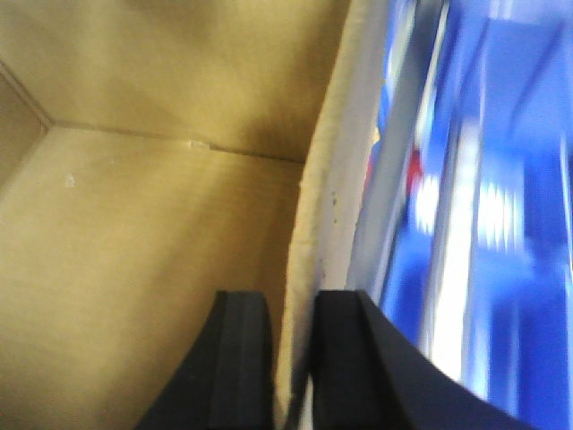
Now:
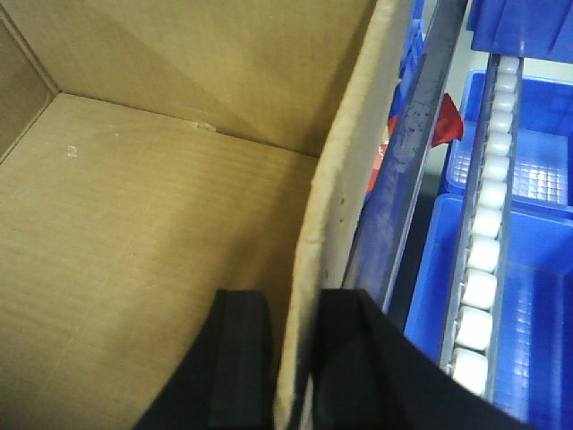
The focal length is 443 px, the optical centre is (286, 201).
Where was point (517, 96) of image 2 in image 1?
[479, 143]
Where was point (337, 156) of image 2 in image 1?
moved
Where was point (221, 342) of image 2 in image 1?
on the gripper
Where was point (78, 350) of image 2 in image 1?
out of view
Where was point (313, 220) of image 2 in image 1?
moved
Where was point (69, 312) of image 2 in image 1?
out of view
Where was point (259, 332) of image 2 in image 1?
on the gripper
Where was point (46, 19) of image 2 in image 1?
out of view
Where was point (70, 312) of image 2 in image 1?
out of view
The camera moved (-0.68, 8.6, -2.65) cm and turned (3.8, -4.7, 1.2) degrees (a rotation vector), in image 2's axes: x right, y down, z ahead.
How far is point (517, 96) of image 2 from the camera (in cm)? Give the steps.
Same point in image 1: (479, 143)
Lens distortion: small
Without the rotation = (479, 143) rotated by (-3.8, 4.7, -1.2) degrees = (521, 166)
Disparity in y = 166 - 96 = 70 px
Pixels from centre = 166 - 201 = -35 px
Depth = (focal length * move down - pixels from centre * move ahead) / disparity = (443 * 8.6 - (-35) * (-2.65)) / 70 = (3809.8 - 92.75) / 70 = 3717.05 / 70 = 53.1 cm
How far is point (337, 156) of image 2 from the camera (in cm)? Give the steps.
Same point in image 1: it moved, so can't triangulate
Estimated depth: about 10.5 cm
